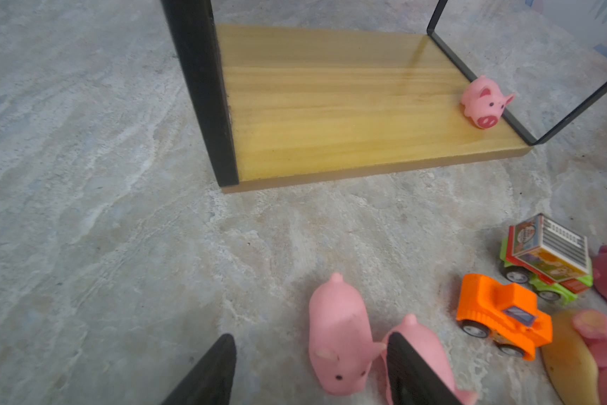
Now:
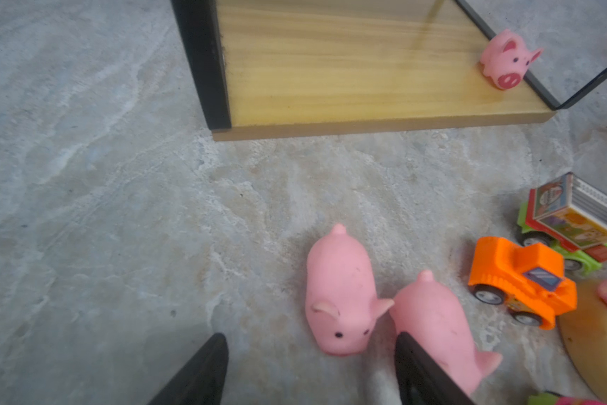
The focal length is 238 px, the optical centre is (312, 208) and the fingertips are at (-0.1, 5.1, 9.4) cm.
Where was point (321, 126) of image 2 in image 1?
[319, 174]
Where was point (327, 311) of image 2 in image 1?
[328, 356]
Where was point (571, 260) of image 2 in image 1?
[550, 292]
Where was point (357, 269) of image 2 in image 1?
[353, 315]
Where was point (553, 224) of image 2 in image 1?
[529, 260]
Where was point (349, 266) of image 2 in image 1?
[346, 312]
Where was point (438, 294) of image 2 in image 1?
[421, 337]
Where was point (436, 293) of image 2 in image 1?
[419, 336]
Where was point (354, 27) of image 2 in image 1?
[345, 78]
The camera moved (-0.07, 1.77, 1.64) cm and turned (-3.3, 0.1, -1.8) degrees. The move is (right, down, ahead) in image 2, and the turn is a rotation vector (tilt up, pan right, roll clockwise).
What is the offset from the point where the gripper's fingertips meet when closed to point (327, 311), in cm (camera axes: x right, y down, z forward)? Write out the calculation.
Same point in image 1: (328, 356)
Lens distortion: small, but non-square pixels can throw off triangulation
Depth by eye ≈ 8.8 cm
Right of the camera ≈ 0.6 cm
Down from the camera ≈ 3.6 cm
From the fingertips = (right, down, depth) - fingertips = (0.6, 3.6, 8.8) - (-0.1, 5.1, 9.4) = (0.7, -1.5, -0.6) cm
Would closing now pinch that exact spot? maybe
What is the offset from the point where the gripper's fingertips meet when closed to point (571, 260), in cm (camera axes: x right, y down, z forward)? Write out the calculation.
Same point in image 1: (550, 292)
Lens distortion: small
Corrected for the turn = (550, 292) rotated by (3.3, -0.1, 1.8) degrees = (542, 284)
Shift in x = 542 - 571 = -29 px
Pixels from centre = 542 - 312 = 230 px
Depth = (focal length * move right - pixels from centre * move ahead) / shift = (238 * (-0.07) - 230 * 1.64) / (-29) = (-16.66 - 377.2) / (-29) = -393.86 / (-29) = 13.6 cm
Right of the camera ≈ 14.9 cm
Down from the camera ≈ 2.8 cm
From the fingertips = (right, down, depth) - fingertips = (14.9, 2.8, 13.6) - (-0.1, 5.1, 9.4) = (15.0, -2.3, 4.2) cm
Would closing now pinch that exact spot? no
